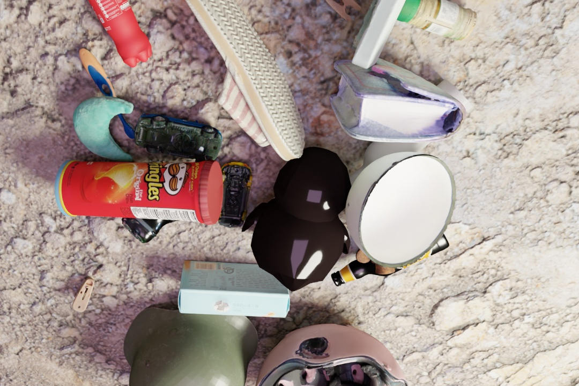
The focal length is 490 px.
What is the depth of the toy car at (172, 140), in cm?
67.8
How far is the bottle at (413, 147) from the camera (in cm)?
68.1
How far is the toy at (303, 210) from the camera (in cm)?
68.4
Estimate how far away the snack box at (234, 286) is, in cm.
79.1
